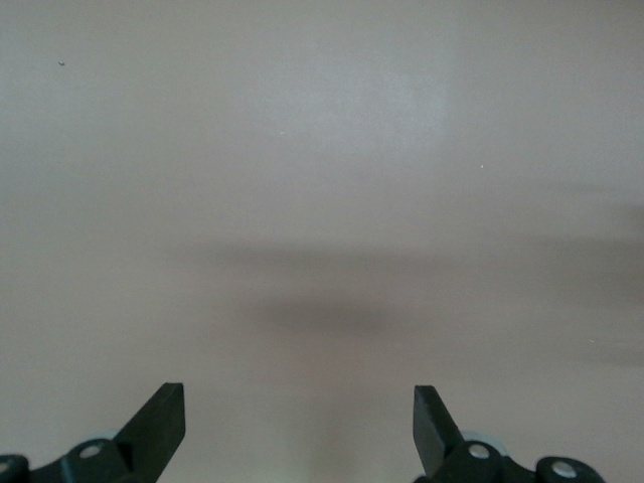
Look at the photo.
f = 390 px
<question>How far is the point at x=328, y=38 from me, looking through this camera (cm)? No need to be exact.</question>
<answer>50 cm</answer>
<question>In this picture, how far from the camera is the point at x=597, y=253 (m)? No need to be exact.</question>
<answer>0.53 m</answer>
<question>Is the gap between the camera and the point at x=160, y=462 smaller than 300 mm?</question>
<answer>yep</answer>
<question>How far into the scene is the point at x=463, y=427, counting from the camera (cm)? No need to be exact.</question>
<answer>59 cm</answer>
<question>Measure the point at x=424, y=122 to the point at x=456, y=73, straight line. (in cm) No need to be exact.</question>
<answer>7 cm</answer>
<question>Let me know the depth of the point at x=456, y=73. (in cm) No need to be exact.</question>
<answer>50 cm</answer>
